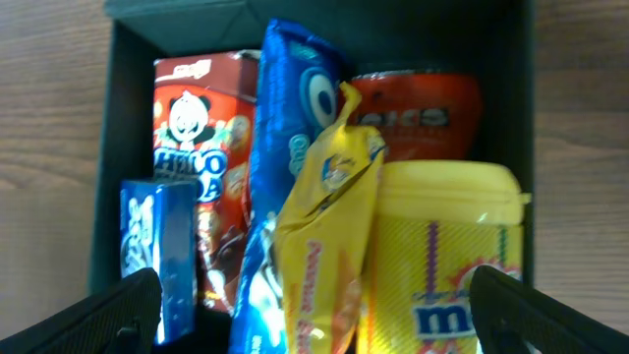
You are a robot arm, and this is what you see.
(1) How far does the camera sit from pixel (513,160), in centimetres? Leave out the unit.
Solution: 12.2
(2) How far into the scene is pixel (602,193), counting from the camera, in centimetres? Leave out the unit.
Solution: 17.3
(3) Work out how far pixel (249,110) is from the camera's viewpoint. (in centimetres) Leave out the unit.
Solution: 17.5
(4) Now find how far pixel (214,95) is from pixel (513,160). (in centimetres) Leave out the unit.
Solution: 14.0
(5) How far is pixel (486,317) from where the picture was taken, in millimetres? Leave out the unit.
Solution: 84
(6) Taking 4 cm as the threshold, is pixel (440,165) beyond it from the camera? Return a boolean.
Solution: True
